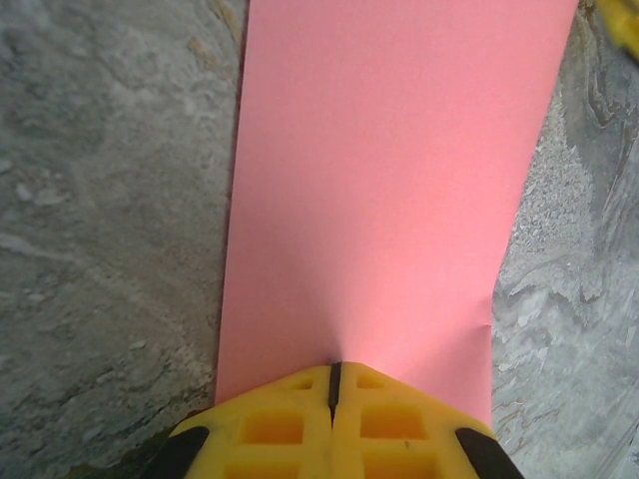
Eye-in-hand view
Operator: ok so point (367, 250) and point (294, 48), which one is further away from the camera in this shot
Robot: point (367, 250)
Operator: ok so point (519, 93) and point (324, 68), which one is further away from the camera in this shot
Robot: point (519, 93)
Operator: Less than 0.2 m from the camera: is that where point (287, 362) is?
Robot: yes
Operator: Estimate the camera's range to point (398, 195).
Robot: about 0.090 m
